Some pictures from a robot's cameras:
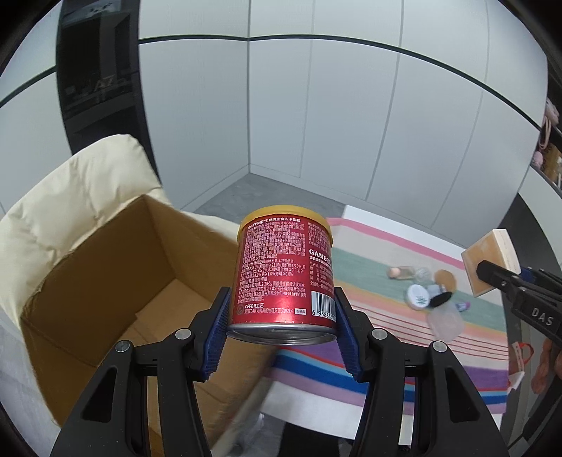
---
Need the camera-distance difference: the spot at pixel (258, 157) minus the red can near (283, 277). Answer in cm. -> by 142 cm
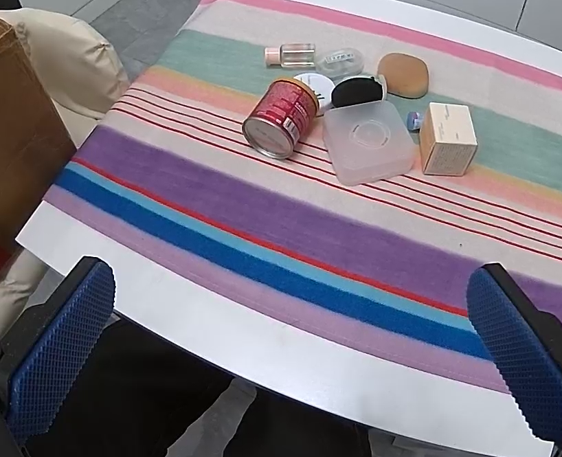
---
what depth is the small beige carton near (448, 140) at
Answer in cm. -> 36 cm from the camera.
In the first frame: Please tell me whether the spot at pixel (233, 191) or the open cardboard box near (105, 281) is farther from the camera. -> the spot at pixel (233, 191)
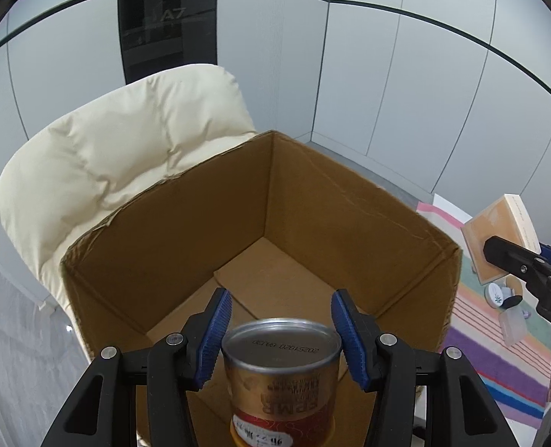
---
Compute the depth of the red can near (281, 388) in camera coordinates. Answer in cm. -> Looks like 7 cm.
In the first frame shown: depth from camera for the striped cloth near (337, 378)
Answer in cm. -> Approximately 27 cm.
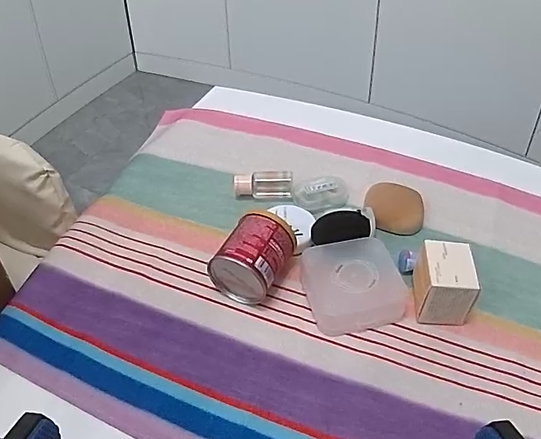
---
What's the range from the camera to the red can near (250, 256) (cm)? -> Roughly 39 cm from the viewpoint.
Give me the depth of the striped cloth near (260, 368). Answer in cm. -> Maybe 38 cm.
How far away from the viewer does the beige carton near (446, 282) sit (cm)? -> Around 37 cm.
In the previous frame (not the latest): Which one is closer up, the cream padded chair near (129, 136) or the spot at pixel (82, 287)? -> I'd say the spot at pixel (82, 287).
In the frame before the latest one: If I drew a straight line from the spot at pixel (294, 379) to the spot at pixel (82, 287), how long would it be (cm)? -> About 22 cm apart.
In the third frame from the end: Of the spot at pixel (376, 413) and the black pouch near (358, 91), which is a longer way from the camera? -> The black pouch near (358, 91) is farther.
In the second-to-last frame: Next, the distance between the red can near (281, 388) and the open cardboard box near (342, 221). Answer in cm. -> Straight line: 26 cm.
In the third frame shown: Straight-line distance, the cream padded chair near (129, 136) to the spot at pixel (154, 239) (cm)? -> Just about 22 cm.
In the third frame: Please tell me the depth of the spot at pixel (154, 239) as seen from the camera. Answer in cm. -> Looks like 23 cm.
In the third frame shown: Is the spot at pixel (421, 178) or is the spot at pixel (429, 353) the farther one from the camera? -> The spot at pixel (421, 178) is the more distant one.
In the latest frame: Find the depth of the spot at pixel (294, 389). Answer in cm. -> Depth: 36 cm.
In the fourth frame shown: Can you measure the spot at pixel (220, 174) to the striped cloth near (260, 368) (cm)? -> Just about 25 cm.
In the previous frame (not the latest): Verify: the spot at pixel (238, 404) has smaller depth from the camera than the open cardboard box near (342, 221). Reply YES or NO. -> YES.
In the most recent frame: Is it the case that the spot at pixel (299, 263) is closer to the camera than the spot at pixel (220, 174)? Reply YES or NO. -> YES.
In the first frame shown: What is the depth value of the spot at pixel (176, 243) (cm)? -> It's 32 cm away.
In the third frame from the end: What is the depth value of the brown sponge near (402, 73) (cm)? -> 45 cm from the camera.
